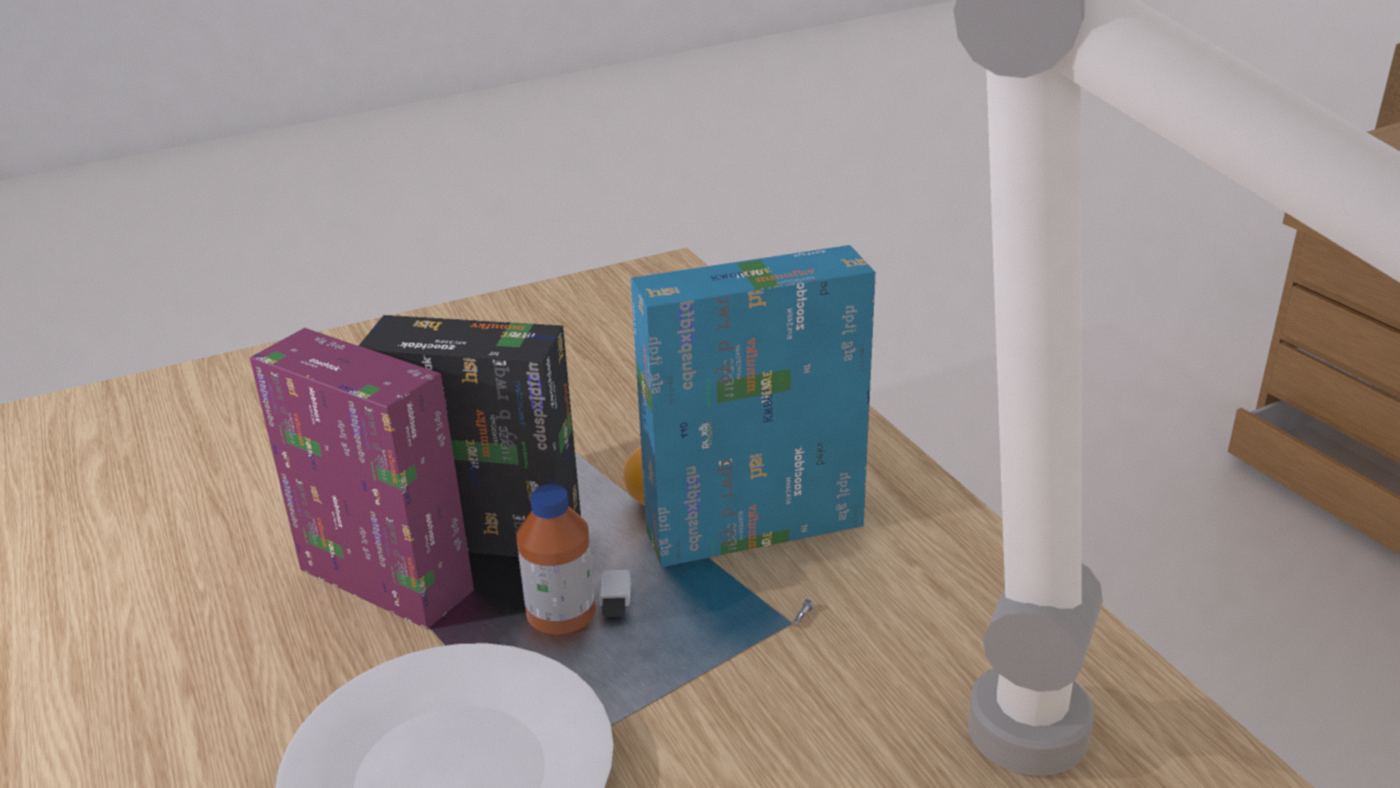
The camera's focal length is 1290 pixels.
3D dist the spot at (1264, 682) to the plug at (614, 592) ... 1.248 m.
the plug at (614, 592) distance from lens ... 1.123 m.
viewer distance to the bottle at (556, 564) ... 1.060 m.
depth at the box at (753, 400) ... 1.108 m.
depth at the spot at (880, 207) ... 3.492 m.
